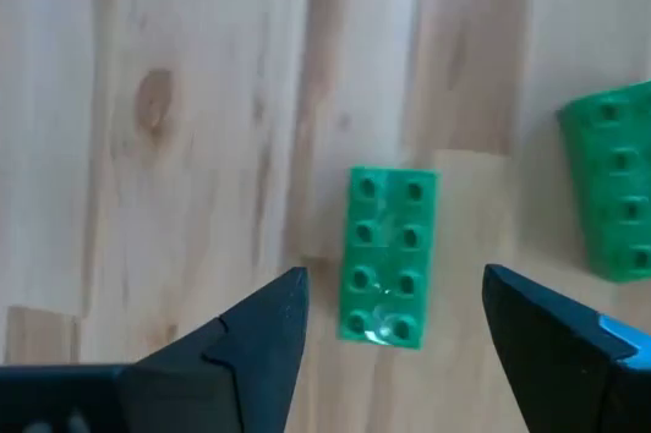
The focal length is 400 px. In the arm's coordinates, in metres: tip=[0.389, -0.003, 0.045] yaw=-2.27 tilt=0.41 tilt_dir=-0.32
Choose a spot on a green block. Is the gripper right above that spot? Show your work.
Green block: at (387, 273)
Going straight down, the gripper lands at: (406, 268)
Offset right in the image ≈ -0.007 m
Offset up in the image ≈ -0.002 m
Image right, in the arm's axes = (cos(yaw), sin(yaw)) = (cos(-2.27), sin(-2.27)) = (-0.644, -0.765)
Image up, in the arm's axes = (-sin(yaw), cos(yaw)) = (0.765, -0.644)
Move = offset right × image right + offset up × image up = -0.007 × (-0.644, -0.765) + (-0.002) × (0.765, -0.644) = (0.003, 0.007) m
Goal = tip + move = (0.389, -0.003) + (0.003, 0.007) = (0.392, 0.004) m
Length of the move = √(0.003² + 0.007²) = 0.008 m
Lined up (within 0.02 m)? 0.008 < 0.02, so yes
